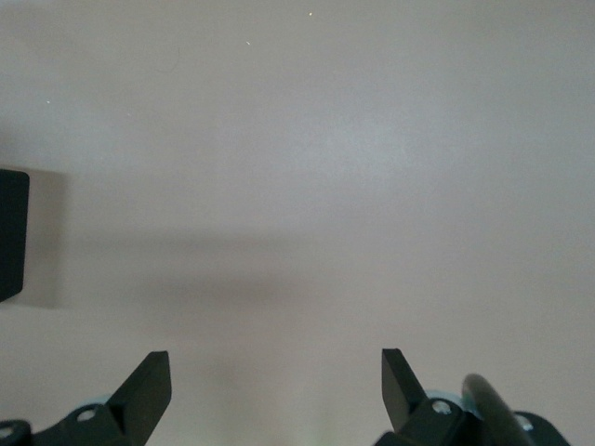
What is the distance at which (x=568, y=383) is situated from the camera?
672mm

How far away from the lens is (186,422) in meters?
0.69

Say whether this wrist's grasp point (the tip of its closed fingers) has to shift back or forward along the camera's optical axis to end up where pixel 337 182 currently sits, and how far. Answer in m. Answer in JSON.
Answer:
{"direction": "forward", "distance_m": 0.474}

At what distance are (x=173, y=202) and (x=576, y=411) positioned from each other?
851 mm

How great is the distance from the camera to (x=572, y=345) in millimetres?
664

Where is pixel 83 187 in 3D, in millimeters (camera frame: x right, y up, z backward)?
(-391, 67, -644)

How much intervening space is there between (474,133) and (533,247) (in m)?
0.23

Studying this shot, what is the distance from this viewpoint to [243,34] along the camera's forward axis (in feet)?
2.01

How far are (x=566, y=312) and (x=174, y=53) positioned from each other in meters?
0.85

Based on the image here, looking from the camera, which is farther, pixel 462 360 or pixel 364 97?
pixel 462 360

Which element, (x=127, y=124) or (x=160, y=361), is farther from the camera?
(x=127, y=124)

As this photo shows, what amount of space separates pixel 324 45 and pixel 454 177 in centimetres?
32.1

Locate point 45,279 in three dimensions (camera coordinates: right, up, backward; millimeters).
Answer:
(-474, -102, -663)

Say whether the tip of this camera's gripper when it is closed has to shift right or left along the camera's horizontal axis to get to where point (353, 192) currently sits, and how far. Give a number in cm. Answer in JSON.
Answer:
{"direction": "right", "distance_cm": 10.6}

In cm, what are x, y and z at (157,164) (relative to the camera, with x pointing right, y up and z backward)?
(-25.3, 10.6, -63.8)

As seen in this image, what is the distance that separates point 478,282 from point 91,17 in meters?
0.83

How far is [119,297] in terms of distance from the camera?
0.67 m

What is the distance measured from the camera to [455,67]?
2.013 ft

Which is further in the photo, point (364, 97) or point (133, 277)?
point (133, 277)

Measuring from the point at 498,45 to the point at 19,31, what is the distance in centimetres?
82.2

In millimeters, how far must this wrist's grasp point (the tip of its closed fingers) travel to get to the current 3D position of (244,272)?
502

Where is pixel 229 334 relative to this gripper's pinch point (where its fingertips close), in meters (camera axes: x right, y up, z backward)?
(-0.121, -0.147, -0.507)

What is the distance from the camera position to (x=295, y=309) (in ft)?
2.18

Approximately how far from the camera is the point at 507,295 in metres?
0.66

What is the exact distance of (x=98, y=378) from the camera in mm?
683
